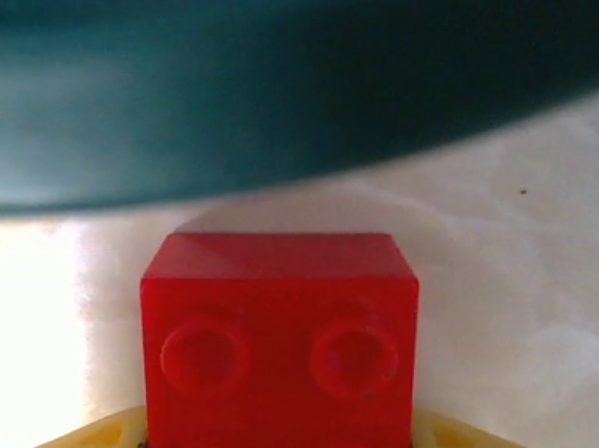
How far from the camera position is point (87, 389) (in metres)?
0.09

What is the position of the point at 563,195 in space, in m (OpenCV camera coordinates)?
(0.037, -0.004, 0.087)

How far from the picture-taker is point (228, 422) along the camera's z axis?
7.4 cm

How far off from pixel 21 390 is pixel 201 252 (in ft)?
0.13

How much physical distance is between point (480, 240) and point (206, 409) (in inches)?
1.73

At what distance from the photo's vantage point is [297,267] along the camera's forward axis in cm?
7.4

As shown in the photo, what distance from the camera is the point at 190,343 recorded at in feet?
0.23

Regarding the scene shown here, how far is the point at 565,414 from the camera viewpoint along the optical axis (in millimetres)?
96

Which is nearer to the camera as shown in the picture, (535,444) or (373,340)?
(373,340)

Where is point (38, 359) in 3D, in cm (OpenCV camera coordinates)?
(-3.9, 2.0, 9.1)

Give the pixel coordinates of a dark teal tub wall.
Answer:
(243, 63)

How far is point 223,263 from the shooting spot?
0.248 feet

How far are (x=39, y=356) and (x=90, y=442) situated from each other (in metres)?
0.02

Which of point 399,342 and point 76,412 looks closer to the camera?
point 399,342

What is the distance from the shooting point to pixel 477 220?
8.7 cm

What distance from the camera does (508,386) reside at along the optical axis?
0.09m

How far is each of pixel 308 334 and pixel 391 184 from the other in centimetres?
2.5
